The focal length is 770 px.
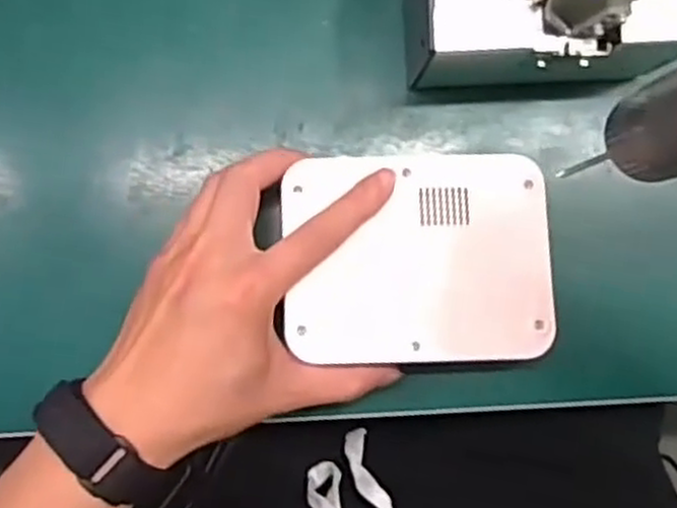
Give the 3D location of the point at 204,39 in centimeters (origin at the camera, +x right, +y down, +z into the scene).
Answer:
(-7.6, -12.2, 43.0)

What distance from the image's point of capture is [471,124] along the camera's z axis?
42.5cm

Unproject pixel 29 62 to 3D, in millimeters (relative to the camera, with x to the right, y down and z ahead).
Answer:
(-175, -109, 424)

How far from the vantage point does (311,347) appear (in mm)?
359

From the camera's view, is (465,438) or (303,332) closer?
(303,332)

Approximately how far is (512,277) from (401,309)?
5.5 cm

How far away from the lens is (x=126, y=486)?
1.122 ft

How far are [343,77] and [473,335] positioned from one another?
158 mm

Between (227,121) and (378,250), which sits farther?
(227,121)

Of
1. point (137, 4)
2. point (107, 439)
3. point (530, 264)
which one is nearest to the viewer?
point (107, 439)

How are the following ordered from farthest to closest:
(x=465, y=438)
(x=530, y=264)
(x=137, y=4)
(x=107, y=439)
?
(x=465, y=438) → (x=137, y=4) → (x=530, y=264) → (x=107, y=439)

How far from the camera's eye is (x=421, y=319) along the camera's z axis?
36.5cm

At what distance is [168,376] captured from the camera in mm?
338

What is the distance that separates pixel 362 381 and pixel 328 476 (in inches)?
6.33

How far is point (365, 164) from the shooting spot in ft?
1.225

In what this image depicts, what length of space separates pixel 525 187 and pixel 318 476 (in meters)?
0.247

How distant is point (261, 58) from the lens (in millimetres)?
430

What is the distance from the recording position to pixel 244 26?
43.0 centimetres

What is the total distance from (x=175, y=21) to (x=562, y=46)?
212 millimetres

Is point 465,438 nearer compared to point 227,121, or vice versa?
point 227,121

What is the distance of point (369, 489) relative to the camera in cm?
49.3

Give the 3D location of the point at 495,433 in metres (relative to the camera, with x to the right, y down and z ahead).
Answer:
(0.103, 0.117, 0.519)

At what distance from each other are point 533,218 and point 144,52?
23.2 centimetres
